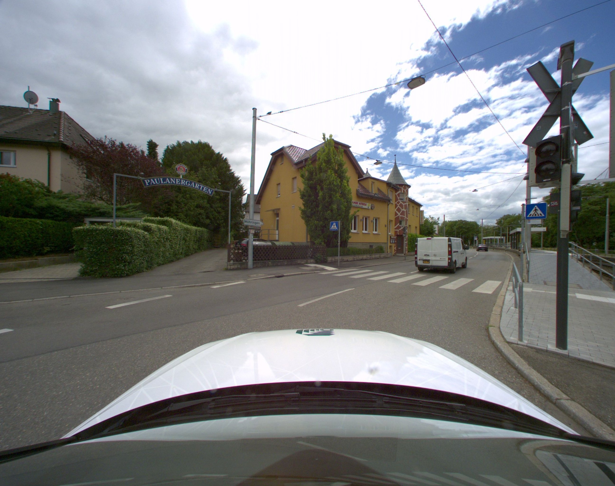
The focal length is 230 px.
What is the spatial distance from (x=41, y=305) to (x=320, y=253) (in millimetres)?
12926

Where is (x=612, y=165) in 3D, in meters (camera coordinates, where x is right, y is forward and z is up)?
(3.86, 2.95, 0.97)

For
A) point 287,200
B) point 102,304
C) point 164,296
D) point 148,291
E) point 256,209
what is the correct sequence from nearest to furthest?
point 102,304
point 164,296
point 148,291
point 287,200
point 256,209

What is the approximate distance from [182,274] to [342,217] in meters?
10.8

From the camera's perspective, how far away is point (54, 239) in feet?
36.3

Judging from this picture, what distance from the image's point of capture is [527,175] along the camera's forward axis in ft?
11.4

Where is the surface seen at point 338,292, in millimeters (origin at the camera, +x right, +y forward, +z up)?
(857, 7338, -1618)

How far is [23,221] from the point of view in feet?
31.7

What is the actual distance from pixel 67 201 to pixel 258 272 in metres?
12.7

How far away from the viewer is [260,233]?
2567 centimetres

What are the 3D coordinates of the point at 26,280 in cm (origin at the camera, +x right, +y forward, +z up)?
(-977, 788, -132)

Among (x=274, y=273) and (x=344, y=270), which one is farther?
(x=344, y=270)

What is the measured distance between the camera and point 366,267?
1576 centimetres

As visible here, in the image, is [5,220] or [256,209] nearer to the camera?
[5,220]

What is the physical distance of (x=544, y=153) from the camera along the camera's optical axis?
317cm

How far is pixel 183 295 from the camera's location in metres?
6.94

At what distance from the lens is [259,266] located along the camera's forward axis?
42.6 ft

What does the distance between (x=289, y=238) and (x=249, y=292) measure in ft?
45.0

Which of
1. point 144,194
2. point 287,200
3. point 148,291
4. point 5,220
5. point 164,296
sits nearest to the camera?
point 164,296

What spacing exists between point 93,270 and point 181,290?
12.8ft

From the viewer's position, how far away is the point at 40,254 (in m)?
10.7

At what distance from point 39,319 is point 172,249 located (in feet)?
31.9

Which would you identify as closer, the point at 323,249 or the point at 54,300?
the point at 54,300
